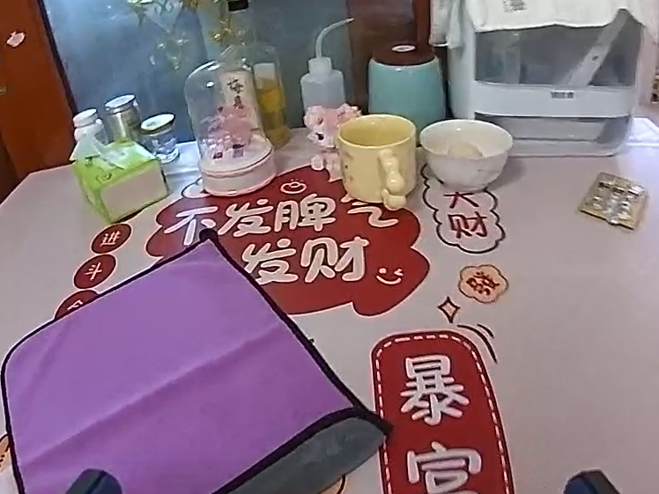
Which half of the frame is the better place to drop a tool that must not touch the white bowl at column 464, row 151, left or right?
Left
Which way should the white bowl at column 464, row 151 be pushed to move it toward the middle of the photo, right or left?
Left
